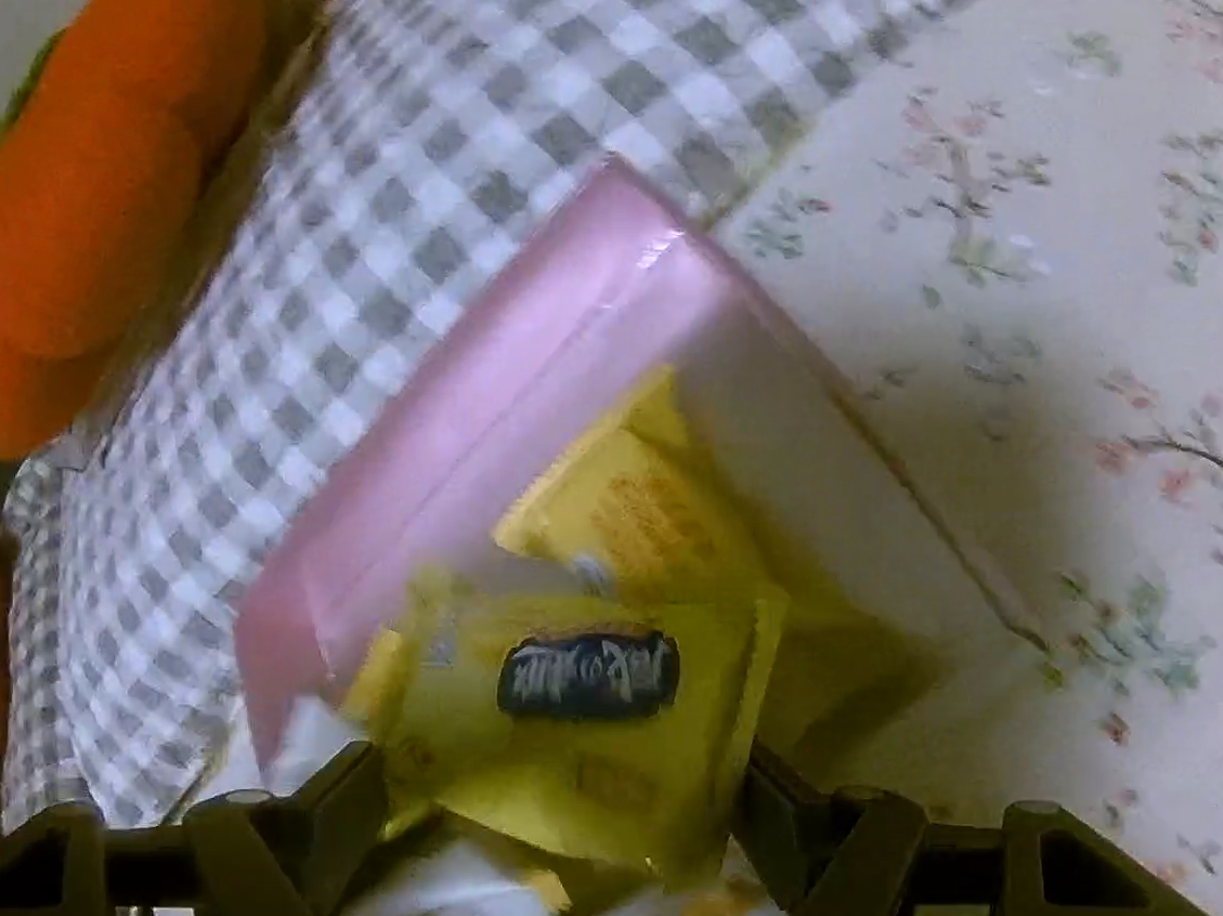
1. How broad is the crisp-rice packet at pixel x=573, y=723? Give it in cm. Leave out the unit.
4.2
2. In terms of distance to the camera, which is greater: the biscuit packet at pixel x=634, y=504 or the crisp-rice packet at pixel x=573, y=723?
biscuit packet
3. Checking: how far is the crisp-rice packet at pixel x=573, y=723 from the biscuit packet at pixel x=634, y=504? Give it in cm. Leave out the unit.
8.7
